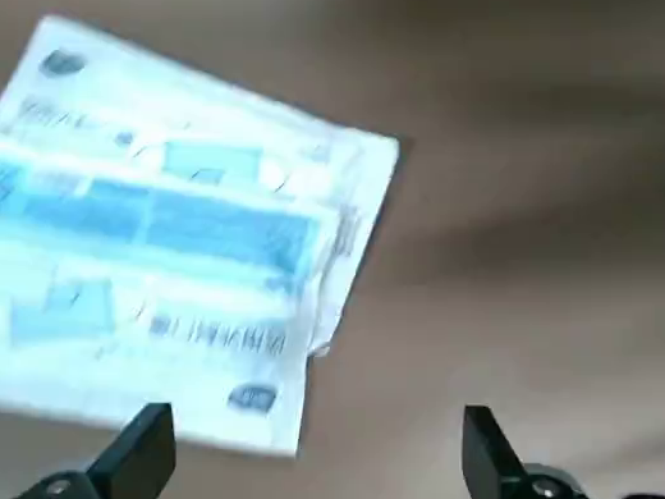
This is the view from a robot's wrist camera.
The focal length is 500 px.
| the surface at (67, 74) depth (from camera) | 31.5 cm |
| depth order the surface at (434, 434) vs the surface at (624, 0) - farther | the surface at (624, 0) |
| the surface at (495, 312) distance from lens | 32.1 cm |
